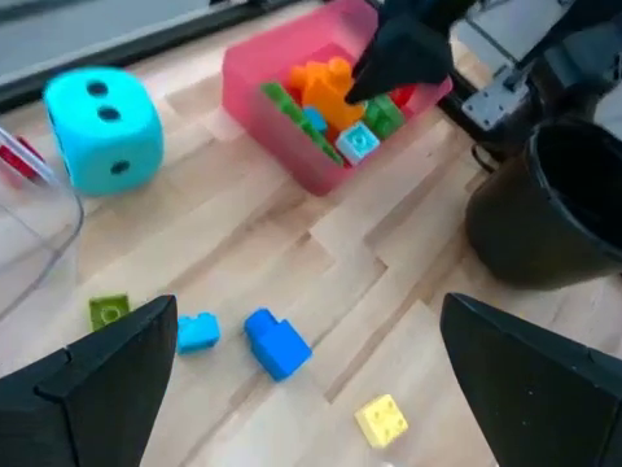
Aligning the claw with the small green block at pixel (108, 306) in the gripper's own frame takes 14.1 centimetres left and 10.8 centimetres down.
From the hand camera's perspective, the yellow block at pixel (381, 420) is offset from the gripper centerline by 21.2 centimetres down.
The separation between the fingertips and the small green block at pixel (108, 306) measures 26.2 centimetres.
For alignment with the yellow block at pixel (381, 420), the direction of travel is right.
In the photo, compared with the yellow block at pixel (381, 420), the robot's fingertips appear higher.
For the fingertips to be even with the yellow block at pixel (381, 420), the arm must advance 18.4 centimetres.
